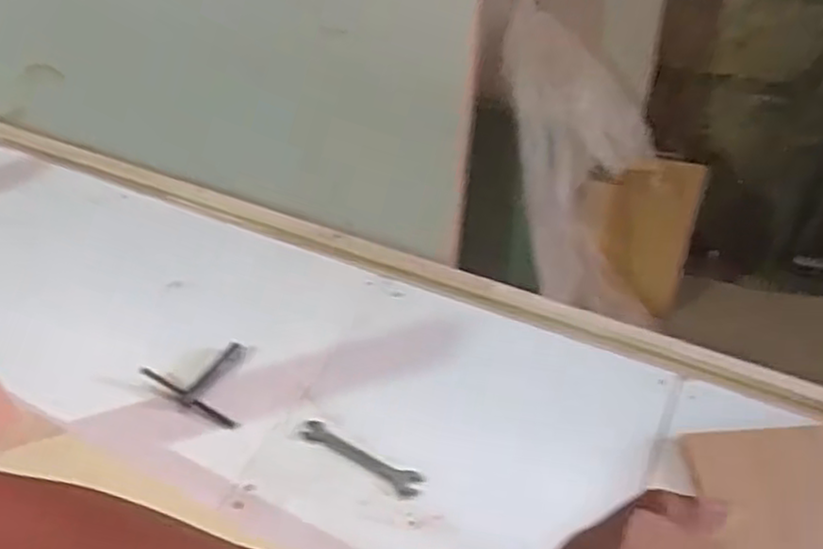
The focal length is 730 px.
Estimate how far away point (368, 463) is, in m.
0.602
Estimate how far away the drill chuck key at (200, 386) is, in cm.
66.0
